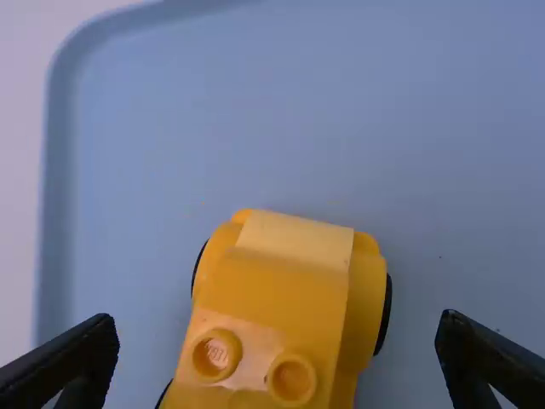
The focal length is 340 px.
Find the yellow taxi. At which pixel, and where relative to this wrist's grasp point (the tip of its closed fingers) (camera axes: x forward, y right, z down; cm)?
(281, 290), offset (-1.4, 0.1, -1.5)

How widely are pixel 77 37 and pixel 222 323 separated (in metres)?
0.176

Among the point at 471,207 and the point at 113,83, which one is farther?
the point at 113,83

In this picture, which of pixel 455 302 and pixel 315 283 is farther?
pixel 455 302

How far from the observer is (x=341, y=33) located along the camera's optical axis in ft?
0.503

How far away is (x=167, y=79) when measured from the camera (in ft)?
0.528

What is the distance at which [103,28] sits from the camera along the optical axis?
0.174 meters

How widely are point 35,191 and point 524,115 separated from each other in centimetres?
21.9

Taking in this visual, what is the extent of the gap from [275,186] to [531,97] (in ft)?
0.353

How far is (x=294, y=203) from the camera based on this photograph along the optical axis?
0.135 m

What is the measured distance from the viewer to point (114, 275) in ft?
0.446

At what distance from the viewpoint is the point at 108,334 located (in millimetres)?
91

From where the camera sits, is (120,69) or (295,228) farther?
(120,69)

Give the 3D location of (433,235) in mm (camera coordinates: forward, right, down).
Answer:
(122, 59, 10)

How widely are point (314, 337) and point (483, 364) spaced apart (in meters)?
0.038

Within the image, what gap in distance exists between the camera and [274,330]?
0.253 feet

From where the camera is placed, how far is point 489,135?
0.130 metres

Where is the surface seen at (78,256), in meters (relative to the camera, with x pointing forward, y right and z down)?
(0.143, -0.084, 0.021)
